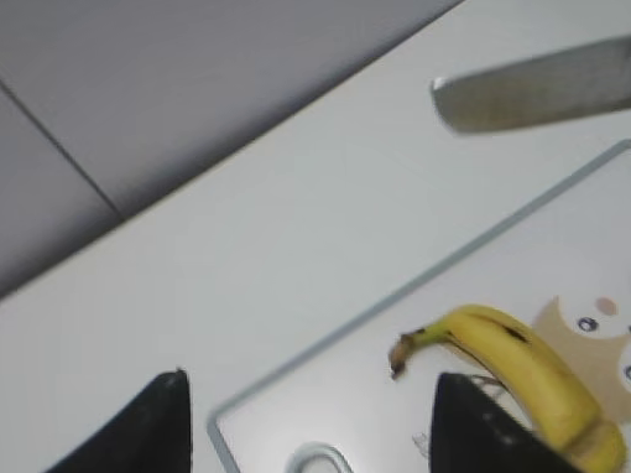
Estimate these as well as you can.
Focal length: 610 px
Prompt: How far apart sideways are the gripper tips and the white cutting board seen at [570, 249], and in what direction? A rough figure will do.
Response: About 18 cm right, I think.

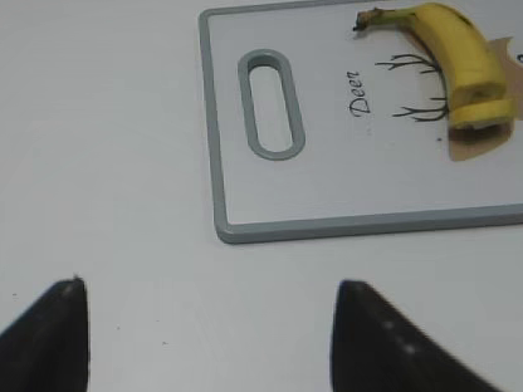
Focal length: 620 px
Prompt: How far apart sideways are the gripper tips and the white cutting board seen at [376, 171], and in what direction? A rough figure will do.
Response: About 12 cm right, I think.

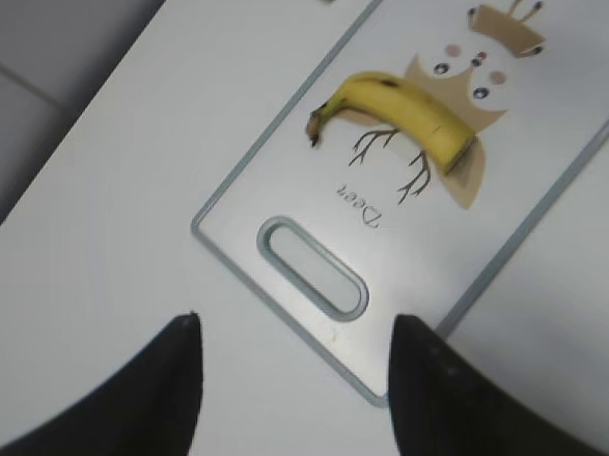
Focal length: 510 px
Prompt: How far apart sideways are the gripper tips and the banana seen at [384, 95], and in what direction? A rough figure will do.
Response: About 7 cm right, I think.

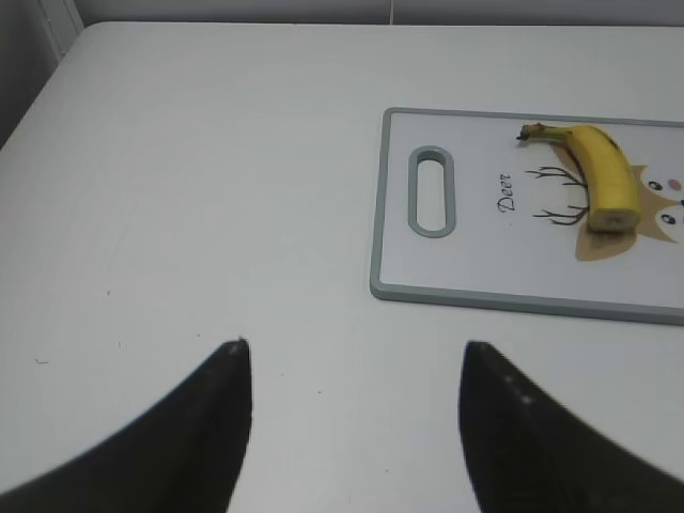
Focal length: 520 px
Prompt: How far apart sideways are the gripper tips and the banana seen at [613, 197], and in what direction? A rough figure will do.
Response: About 20 cm right, I think.

